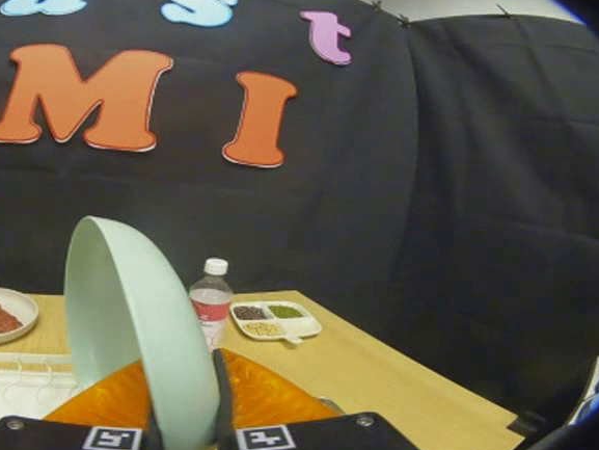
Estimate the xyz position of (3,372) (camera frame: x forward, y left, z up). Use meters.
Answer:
(0.256, 0.339, -0.214)

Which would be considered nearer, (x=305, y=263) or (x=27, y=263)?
(x=27, y=263)

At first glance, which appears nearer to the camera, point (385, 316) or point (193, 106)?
point (193, 106)

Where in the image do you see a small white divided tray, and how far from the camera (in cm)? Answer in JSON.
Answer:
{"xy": [276, 318], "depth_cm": 64.5}

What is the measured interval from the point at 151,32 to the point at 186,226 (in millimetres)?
500

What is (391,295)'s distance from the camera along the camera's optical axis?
3.455 feet

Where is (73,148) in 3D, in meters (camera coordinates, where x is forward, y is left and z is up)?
(0.534, 0.423, 0.181)

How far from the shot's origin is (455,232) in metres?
0.93

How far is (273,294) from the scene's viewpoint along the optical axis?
2.683 feet

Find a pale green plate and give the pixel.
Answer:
(134, 325)

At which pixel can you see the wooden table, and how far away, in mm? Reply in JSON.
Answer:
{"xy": [389, 389], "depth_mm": 468}

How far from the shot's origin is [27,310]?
1.349 feet

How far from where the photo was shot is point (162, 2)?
1.839 feet

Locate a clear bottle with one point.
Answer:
(212,301)

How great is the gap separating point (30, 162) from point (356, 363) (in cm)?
74.3

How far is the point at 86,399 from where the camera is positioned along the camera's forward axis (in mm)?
78

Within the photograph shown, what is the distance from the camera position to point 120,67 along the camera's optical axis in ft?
1.80

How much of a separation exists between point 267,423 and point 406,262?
3.309 ft

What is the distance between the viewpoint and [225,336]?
1.806ft

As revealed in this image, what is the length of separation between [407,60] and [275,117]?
544 millimetres

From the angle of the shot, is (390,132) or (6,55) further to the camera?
(390,132)
